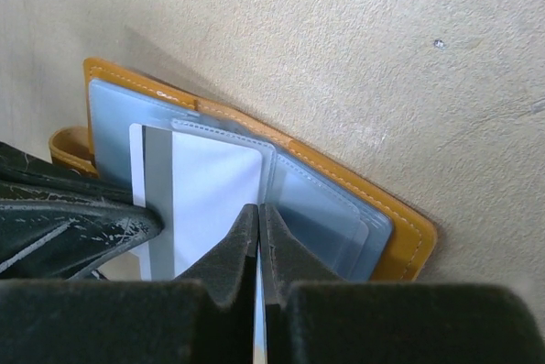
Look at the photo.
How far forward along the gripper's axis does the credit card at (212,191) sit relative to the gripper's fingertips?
0.008 m
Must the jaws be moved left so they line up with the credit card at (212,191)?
yes
